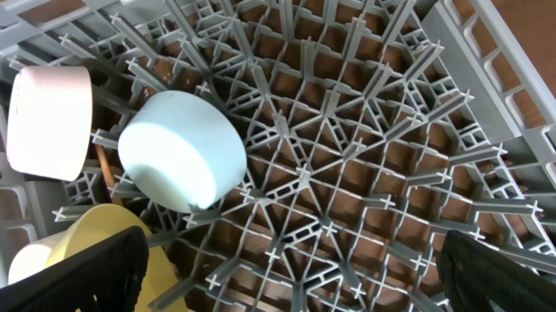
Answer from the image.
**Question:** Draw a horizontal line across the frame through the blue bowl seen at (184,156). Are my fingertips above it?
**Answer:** No.

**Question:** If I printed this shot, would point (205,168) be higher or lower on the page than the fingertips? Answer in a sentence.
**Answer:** In the shot, point (205,168) appears higher than the fingertips.

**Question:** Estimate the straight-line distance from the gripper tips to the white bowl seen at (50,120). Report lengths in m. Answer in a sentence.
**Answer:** The white bowl seen at (50,120) is 0.275 meters away.

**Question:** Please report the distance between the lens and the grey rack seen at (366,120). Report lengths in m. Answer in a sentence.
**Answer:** The depth is 0.340 meters.

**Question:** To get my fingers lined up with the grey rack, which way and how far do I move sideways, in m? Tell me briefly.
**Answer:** For the grey rack: 0.086 meters right.

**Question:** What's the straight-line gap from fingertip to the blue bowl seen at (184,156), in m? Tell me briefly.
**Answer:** About 0.171 meters from the blue bowl seen at (184,156).

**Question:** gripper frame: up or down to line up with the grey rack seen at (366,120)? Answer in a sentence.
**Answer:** For pointing at the grey rack seen at (366,120), the required vertical shift in gripper coordinates is down.

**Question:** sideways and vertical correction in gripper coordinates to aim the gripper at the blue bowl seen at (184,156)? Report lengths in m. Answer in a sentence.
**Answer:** In the tool frame, pointing the fingers straight at the blue bowl seen at (184,156) calls for a shift of 0.086 meters left and 0.037 meters down.

